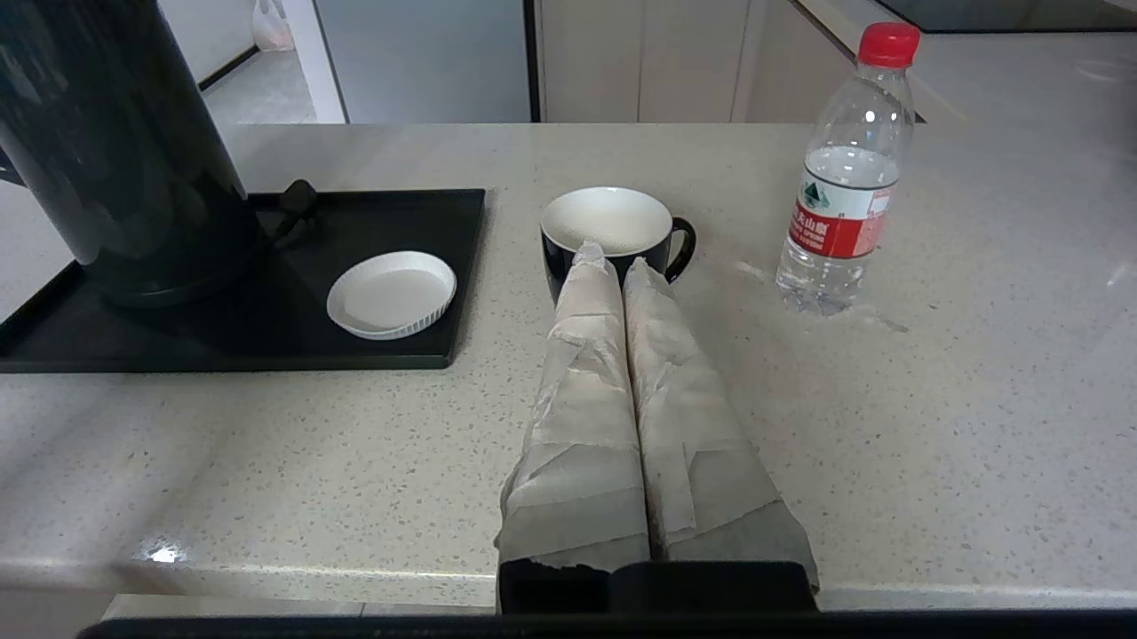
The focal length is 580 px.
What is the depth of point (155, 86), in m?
0.41
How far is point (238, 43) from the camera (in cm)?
309.2
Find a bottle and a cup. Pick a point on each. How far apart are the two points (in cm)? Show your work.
Bottle: pixel (843, 178), depth ≈ 38.5 cm
Cup: pixel (614, 225), depth ≈ 43.9 cm
Gap across the image ≈ 15.3 cm
Depth gap = 43.9 - 38.5 = 5.4 cm
Total distance = sqrt(gap across the image^2 + depth gap^2) = sqrt(15.3^2 + 5.4^2) = 16.2 cm
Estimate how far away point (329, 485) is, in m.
0.35
